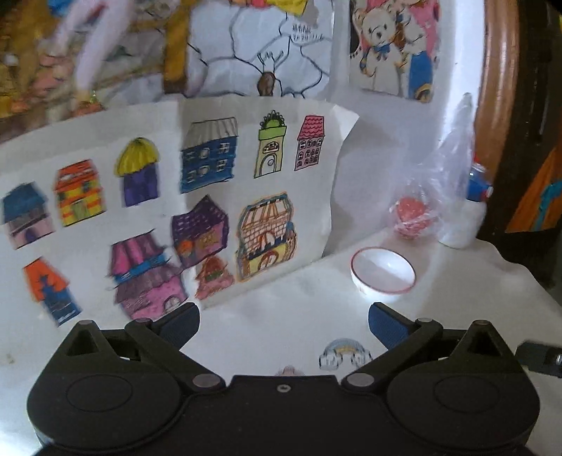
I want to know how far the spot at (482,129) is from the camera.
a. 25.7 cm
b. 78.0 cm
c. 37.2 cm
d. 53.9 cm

c

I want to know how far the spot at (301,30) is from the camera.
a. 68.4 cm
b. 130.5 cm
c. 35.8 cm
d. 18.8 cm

d

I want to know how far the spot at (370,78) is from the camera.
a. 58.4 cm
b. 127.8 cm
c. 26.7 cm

c

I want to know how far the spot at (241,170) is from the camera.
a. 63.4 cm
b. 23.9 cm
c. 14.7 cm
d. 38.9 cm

b

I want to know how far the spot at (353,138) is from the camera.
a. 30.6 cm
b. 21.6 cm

a

